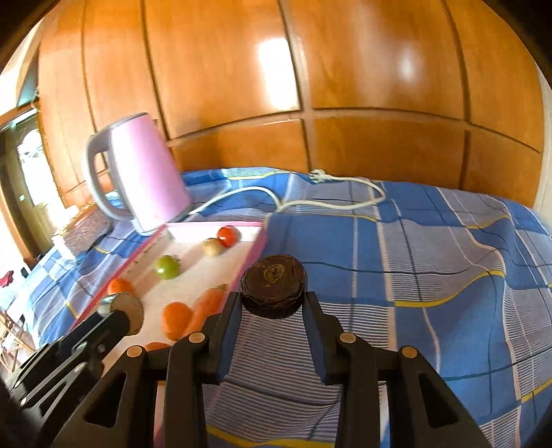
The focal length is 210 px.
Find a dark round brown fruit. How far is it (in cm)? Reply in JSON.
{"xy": [273, 286], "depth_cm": 11.7}
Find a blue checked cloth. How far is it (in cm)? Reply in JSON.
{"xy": [440, 271], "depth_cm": 19.5}
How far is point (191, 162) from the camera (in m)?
0.53
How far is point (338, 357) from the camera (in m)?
0.07
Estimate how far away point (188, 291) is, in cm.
23.7
